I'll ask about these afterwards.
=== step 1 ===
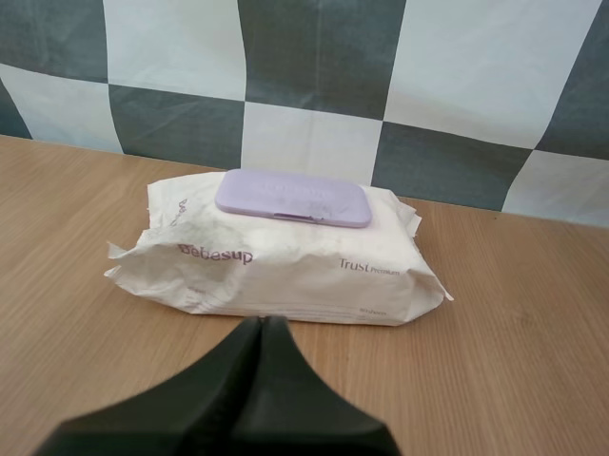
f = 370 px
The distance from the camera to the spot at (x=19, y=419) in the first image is 7.9 inches.
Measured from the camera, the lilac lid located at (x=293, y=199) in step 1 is 10.3 inches away.
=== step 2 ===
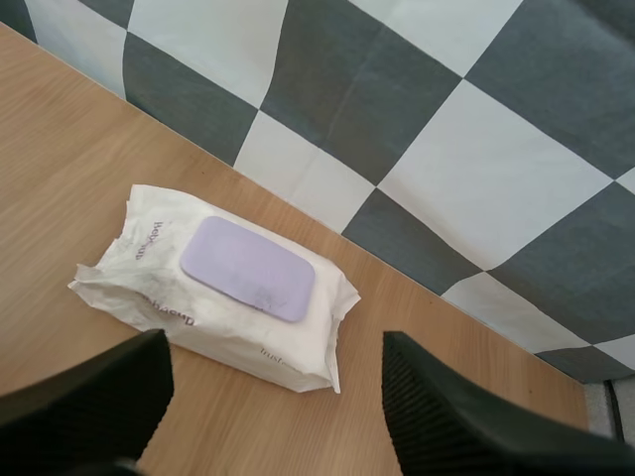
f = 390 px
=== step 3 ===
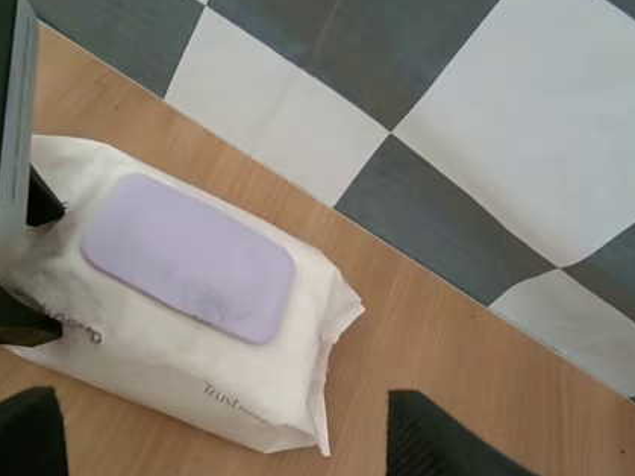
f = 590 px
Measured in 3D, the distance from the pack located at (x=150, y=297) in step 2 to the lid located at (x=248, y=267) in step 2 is 3.1 inches.
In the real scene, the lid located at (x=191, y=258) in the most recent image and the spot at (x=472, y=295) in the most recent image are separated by 10.9 inches, point to point.
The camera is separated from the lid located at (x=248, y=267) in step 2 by 12.6 inches.
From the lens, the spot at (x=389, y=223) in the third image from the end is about 10.5 inches away.
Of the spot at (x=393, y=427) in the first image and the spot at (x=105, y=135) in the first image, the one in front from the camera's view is the spot at (x=393, y=427) in the first image.
